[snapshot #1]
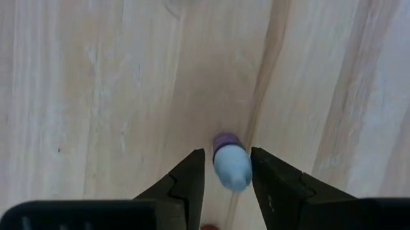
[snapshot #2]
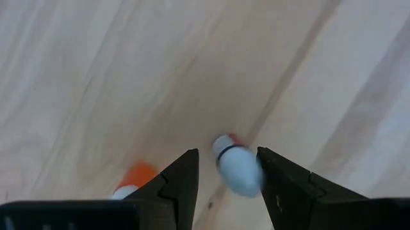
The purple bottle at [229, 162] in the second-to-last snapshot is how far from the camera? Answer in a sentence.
The purple bottle at [229, 162] in the second-to-last snapshot has a depth from the camera of 94 mm.
